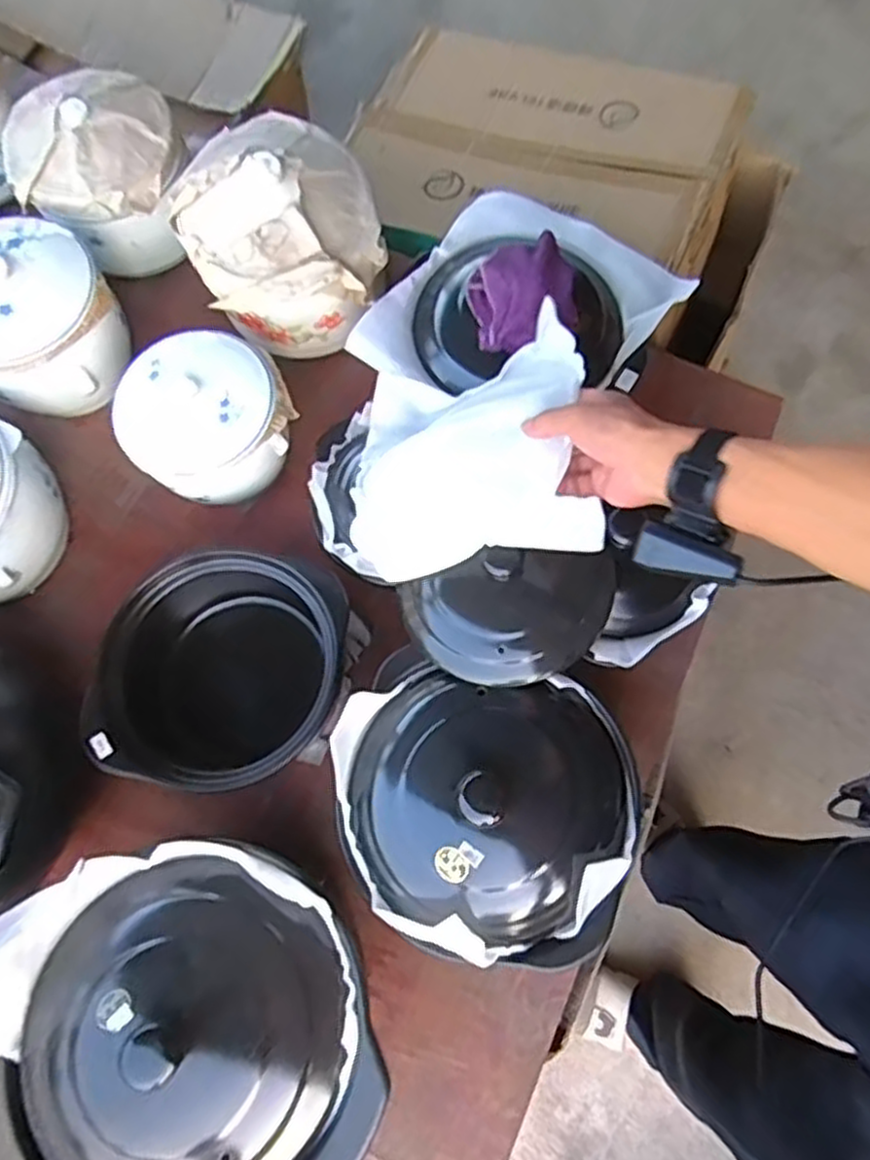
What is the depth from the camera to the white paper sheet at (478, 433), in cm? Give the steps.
Opposite edges: (546, 300), (544, 549)
Real size across the line of sight ≈ 22.3 cm
Size in the image = sqrt((546 - 544)^2 + (549 - 300)^2) = 249 px
Focal length ≈ 760 px
Distance from the camera = focal length * real size / size in the image = 760 * 22.3 / 249 = 68.1 cm
